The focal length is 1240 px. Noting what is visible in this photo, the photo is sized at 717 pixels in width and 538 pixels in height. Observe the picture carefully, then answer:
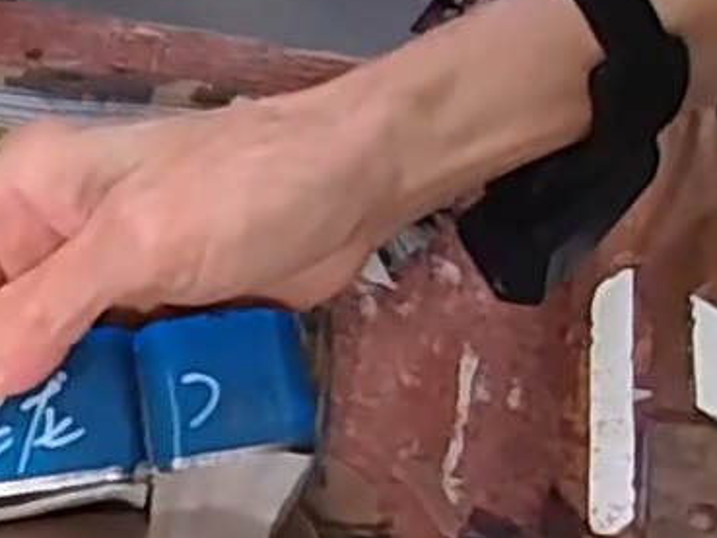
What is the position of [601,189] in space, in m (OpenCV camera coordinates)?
(0.072, -0.024, 0.369)

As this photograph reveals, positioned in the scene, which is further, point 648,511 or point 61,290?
point 648,511

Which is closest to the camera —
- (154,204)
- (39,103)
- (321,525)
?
(154,204)

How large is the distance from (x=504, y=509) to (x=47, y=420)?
177 mm

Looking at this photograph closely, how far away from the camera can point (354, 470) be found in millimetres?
410

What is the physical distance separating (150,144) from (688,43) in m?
0.167

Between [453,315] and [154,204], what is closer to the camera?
[154,204]

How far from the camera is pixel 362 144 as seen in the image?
28.8cm

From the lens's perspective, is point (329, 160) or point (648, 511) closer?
point (329, 160)

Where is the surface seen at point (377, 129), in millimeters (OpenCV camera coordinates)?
(5, -33, 293)

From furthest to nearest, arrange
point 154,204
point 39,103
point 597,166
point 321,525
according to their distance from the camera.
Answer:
point 39,103
point 321,525
point 597,166
point 154,204

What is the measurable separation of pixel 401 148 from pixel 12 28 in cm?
23.8

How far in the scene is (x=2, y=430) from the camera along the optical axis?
0.903 feet

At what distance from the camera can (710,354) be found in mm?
449

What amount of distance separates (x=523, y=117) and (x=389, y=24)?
1.400 metres

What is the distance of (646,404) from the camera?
0.444 m

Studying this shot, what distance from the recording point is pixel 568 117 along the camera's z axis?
33.1 centimetres

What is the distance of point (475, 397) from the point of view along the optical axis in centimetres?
41.8

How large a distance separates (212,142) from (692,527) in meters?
0.228

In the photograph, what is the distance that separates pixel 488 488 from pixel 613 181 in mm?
109

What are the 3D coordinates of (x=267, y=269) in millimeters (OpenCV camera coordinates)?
(-20, 0, 271)

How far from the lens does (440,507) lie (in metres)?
0.403

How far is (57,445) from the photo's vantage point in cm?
27.5
